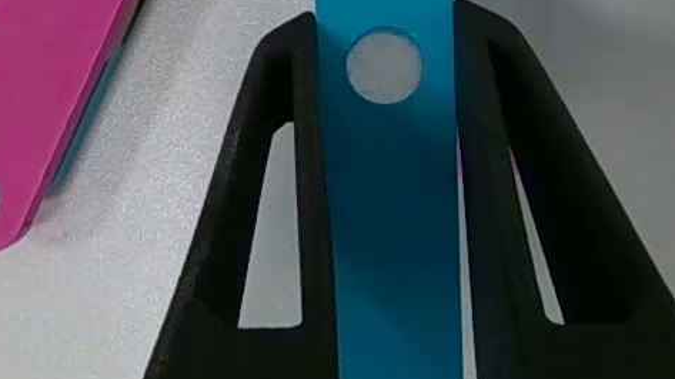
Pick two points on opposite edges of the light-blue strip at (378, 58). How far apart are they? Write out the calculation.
Physical size: about 1.8 cm
Edge pixels: (318, 61), (453, 55)
Apparent size = sqrt((453 - 318)^2 + (61 - 55)^2) = 135 px
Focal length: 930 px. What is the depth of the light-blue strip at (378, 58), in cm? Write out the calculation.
Distance from the camera = focal length * physical size / apparent size = 930 * 1.8 / 135 = 12.4 cm
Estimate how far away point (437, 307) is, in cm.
12.5
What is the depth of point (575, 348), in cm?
8.3
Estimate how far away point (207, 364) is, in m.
0.083
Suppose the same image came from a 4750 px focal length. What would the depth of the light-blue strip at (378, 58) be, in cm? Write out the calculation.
Distance from the camera = focal length * physical size / apparent size = 4750 * 1.8 / 135 = 63.3 cm
